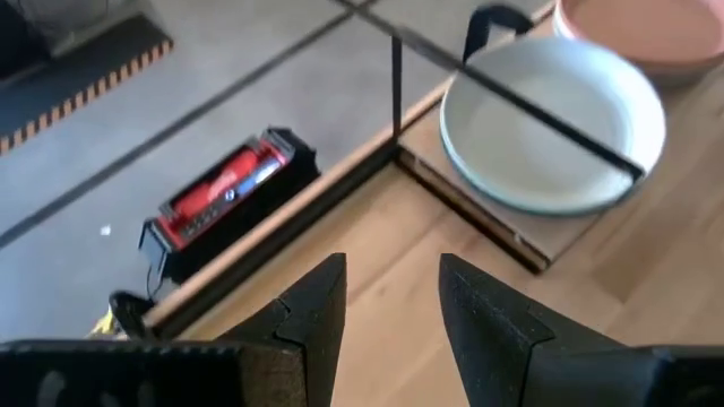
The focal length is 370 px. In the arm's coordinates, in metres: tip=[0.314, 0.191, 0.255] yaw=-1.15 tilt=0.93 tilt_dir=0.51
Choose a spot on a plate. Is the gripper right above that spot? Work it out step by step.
Plate: at (522, 163)
Where the gripper would land: (409, 384)
Gap right in the picture ≈ 0.128 m
Gap up in the picture ≈ 0.197 m
Picture right, in the arm's axes = (cos(yaw), sin(yaw)) = (cos(-1.15), sin(-1.15)) = (0.408, -0.913)
Picture up, in the arm's axes = (-sin(yaw), cos(yaw)) = (0.913, 0.408)
Move = gap right × picture right + gap up × picture up = 0.128 × (0.408, -0.913) + 0.197 × (0.913, 0.408) = (0.232, -0.036) m
Target = tip + move = (0.314, 0.191) + (0.232, -0.036) = (0.546, 0.155) m
Length of the move = √(0.232² + (-0.036)²) = 0.235 m
Lined up (within 0.02 m)? 0.235 ≥ 0.02, so no
